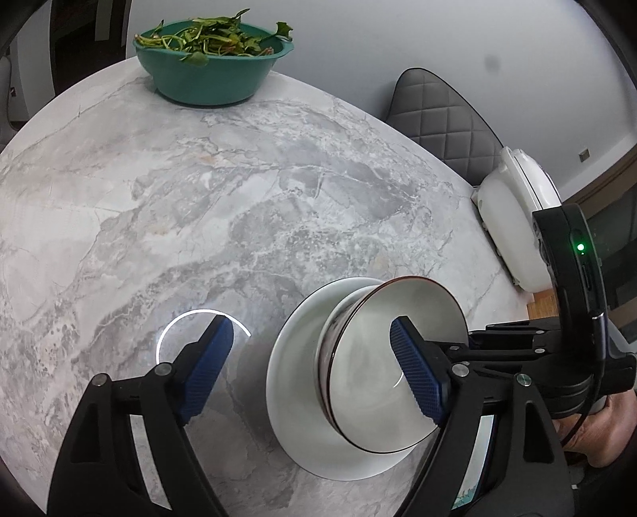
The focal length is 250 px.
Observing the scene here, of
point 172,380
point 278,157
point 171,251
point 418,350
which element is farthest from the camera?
point 278,157

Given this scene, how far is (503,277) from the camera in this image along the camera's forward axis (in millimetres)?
492

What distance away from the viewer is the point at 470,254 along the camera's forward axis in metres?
0.44

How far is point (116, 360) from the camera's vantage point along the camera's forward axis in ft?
0.47

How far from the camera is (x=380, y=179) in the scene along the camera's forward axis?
0.39m

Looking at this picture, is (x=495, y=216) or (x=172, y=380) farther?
(x=495, y=216)

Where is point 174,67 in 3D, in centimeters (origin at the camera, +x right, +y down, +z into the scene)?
(-17.6, -24.4, 20.7)

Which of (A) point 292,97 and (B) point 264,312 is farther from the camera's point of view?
(A) point 292,97

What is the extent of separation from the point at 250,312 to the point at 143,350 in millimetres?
105

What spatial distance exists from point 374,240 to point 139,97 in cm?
42.1

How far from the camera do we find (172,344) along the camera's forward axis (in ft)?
0.57

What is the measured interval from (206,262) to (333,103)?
16.33 inches

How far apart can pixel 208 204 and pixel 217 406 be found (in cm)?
19.6

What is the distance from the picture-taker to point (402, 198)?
1.280 ft

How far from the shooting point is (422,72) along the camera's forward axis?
0.61 meters

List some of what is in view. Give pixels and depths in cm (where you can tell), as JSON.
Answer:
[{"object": "white appliance", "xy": [514, 231], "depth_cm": 43.1}, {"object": "marble table", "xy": [199, 199], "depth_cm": 23.5}, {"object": "bowl", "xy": [366, 368]}, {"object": "plates", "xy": [295, 358]}]

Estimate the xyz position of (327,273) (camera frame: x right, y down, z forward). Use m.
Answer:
(0.016, 0.017, 0.267)

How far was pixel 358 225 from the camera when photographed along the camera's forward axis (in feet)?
1.04
